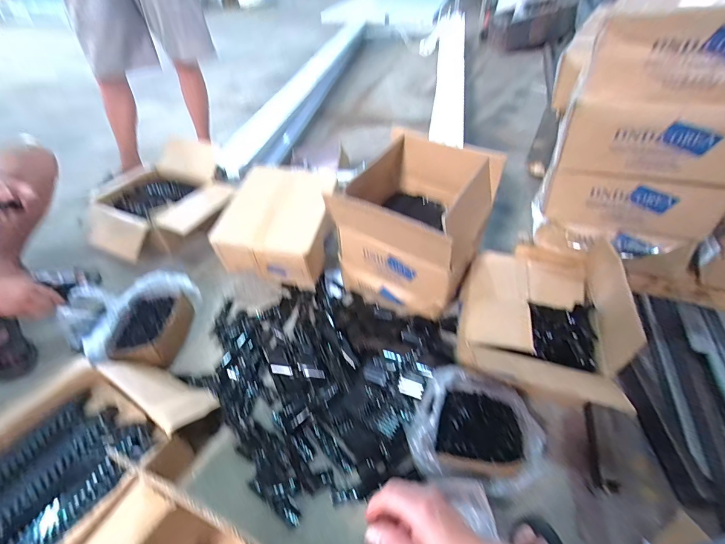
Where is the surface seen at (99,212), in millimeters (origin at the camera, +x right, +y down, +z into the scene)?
(-915, -207, 1216)

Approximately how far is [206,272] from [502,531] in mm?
1123

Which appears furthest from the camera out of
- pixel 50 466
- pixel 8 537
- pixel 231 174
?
pixel 231 174

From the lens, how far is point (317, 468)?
720 mm

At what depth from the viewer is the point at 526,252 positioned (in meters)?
0.961

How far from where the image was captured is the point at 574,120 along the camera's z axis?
0.699m

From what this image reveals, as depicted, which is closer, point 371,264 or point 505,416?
point 505,416

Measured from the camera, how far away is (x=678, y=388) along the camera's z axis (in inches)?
29.92

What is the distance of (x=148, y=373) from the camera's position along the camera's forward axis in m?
0.833

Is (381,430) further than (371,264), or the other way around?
(371,264)

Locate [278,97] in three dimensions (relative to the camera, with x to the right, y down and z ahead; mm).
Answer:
(-450, -938, 1878)

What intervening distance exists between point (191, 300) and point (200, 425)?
398 millimetres

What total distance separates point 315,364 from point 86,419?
1.578 feet

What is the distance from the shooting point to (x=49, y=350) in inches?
38.60

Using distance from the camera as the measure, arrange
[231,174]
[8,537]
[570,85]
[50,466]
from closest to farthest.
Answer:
[8,537]
[50,466]
[570,85]
[231,174]

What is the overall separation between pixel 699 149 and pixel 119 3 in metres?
1.635

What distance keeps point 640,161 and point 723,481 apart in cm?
61.1

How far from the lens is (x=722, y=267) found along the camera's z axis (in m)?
0.763

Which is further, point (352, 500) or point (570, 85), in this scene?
point (570, 85)

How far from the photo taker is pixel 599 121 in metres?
0.670

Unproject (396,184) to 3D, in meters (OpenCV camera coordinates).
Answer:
(0.102, -0.260, 1.041)

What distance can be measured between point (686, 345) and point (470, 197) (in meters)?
0.602

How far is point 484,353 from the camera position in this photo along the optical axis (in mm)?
702
